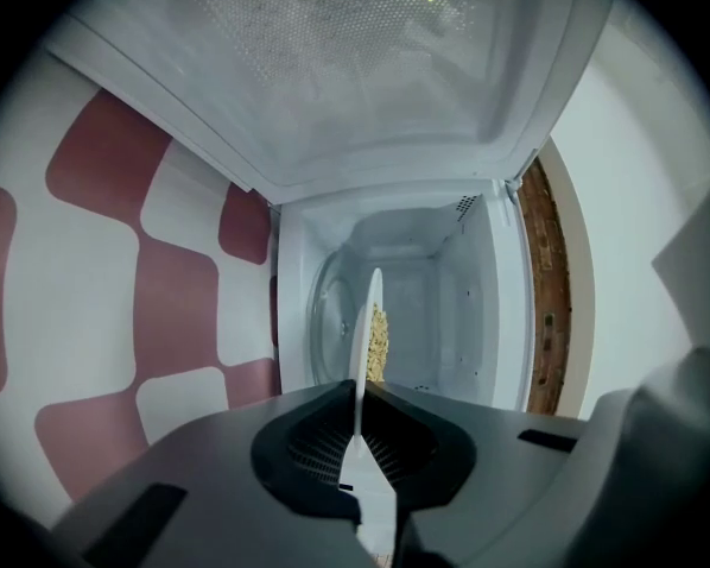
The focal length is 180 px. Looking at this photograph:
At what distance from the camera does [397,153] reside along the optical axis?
0.359 feet

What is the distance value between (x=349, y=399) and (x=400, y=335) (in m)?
0.324

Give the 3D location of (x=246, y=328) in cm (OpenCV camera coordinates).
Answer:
(-10.2, 4.1, 15.0)

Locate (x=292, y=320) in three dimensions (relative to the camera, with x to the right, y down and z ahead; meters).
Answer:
(-0.062, 0.036, 0.169)

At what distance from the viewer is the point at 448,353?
309 mm

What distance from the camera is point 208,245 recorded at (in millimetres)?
116

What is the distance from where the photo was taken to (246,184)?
0.133 meters

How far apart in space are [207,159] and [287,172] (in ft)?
0.207

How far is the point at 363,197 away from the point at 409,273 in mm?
270

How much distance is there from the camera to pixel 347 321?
11.40 inches

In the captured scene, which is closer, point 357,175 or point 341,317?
point 357,175

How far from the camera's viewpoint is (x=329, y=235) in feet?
0.751

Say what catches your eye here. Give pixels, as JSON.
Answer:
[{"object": "plate", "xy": [366, 333]}]

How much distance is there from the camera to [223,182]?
12.5 centimetres

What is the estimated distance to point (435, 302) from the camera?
37.0 cm

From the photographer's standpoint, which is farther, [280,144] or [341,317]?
[341,317]

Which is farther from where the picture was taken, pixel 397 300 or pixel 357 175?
pixel 397 300

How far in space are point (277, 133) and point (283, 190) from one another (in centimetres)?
6.4
